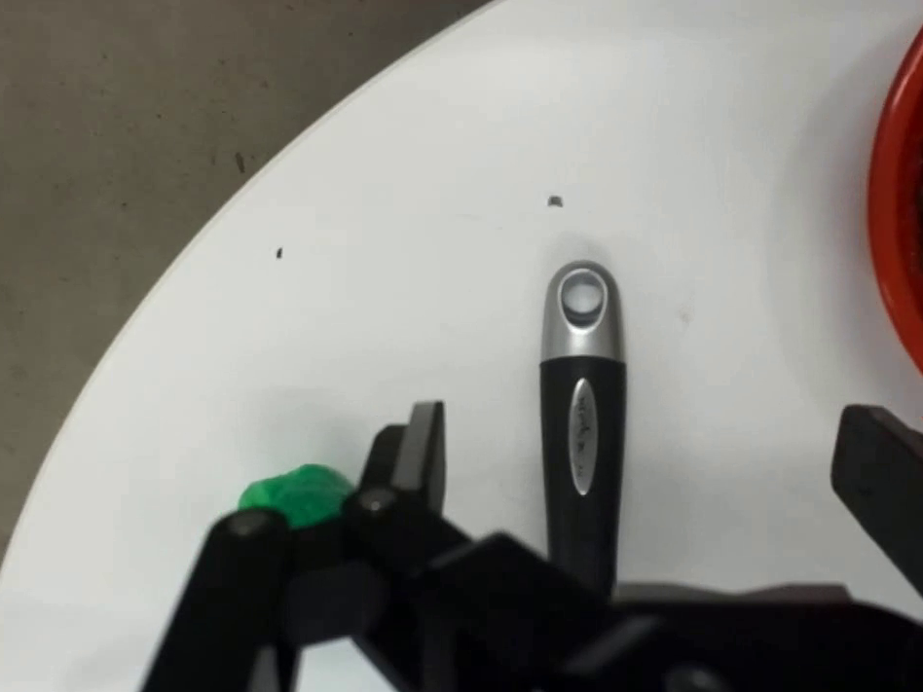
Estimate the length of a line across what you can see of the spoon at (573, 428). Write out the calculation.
Actual size ≈ 2.6 cm
Endpoints: (542, 428), (623, 428)
Size in pixels = 623 - 542 = 81 px
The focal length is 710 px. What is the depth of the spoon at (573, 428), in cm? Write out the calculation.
Depth = focal length · actual size / size in pixels = 710 · 2.6 / 81 = 22.8 cm
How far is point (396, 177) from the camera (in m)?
0.253
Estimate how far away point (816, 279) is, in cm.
23.9
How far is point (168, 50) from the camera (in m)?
1.019
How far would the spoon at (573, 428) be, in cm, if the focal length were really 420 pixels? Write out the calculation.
Depth = focal length · actual size / size in pixels = 420 · 2.6 / 81 = 13.5 cm
